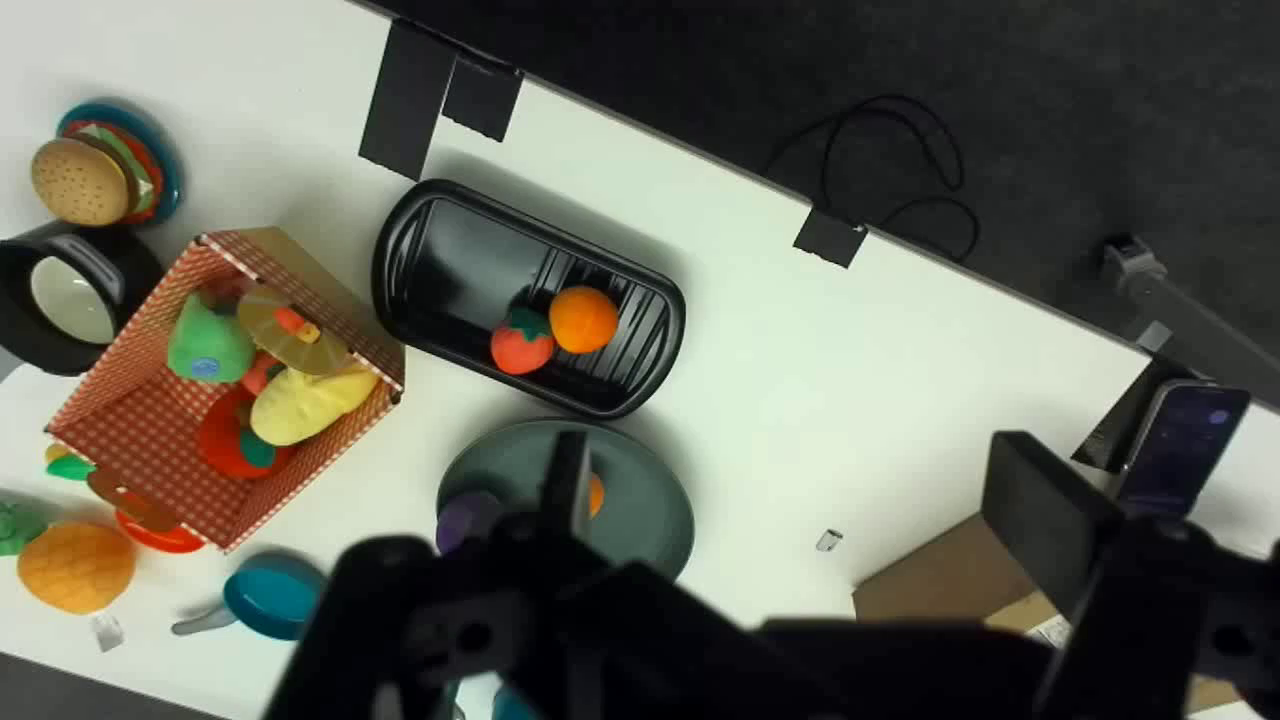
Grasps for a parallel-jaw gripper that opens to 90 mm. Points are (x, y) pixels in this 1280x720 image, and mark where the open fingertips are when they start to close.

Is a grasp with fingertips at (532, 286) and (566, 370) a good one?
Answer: Yes

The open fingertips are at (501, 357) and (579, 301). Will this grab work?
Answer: No

